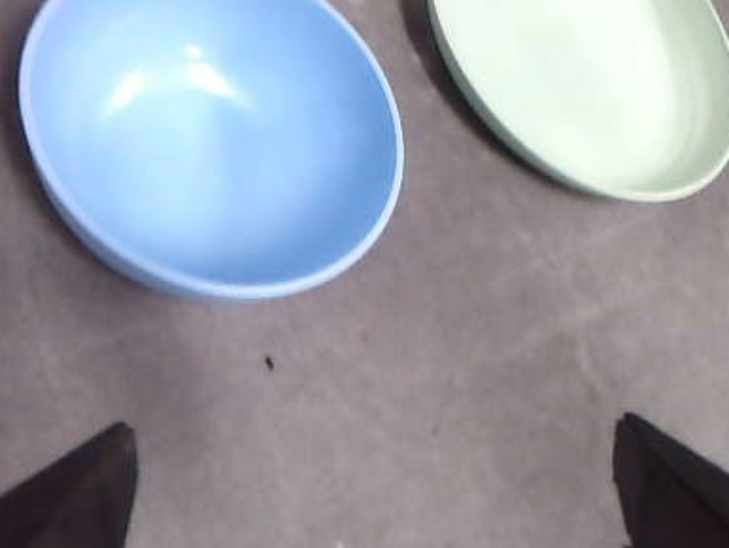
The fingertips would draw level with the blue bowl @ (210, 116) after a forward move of 23.9 cm.
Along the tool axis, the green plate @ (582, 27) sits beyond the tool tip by 39.2 cm.
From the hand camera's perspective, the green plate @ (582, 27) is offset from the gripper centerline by 1.2 cm up.
